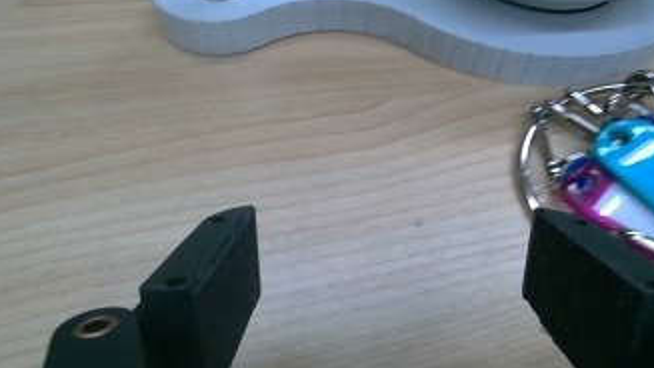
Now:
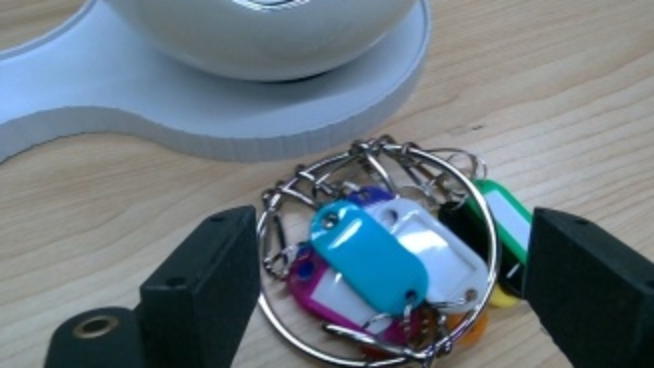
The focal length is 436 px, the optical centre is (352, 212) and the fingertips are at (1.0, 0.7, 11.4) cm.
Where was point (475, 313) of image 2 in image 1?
out of view
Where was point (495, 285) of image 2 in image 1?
out of view
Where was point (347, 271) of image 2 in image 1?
[643, 188]
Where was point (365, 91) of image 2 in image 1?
[636, 30]
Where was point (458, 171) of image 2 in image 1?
out of view
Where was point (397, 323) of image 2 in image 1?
out of view
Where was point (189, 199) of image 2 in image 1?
[446, 103]
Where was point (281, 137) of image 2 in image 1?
[554, 57]
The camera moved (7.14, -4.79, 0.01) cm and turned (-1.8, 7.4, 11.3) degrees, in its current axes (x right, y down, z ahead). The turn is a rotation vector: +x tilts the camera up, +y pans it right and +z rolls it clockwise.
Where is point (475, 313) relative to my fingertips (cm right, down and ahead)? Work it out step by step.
Match in image 1: out of view, so can't triangulate
Depth ≈ 13.7 cm
Right of the camera = (x - centre x) × depth / focal length = (475 - 352) × 13.7 / 436 = 3.9 cm
Down from the camera = (y - centre y) × depth / focal length = (313 - 212) × 13.7 / 436 = 3.2 cm
Offset = (right, down, depth) - fingertips = (3.9, 3.2, 13.7) - (1.0, 0.7, 11.4) = (2.9, 2.5, 2.3) cm
Between the fingers? no
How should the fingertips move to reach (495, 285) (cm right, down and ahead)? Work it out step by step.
Match in image 1: out of view, so can't triangulate
Depth ≈ 13.8 cm
Right of the camera = (x - centre x) × depth / focal length = (495 - 352) × 13.8 / 436 = 4.5 cm
Down from the camera = (y - centre y) × depth / focal length = (285 - 212) × 13.8 / 436 = 2.3 cm
Offset = (right, down, depth) - fingertips = (4.5, 2.3, 13.8) - (1.0, 0.7, 11.4) = (3.5, 1.6, 2.4) cm
Between the fingers? no
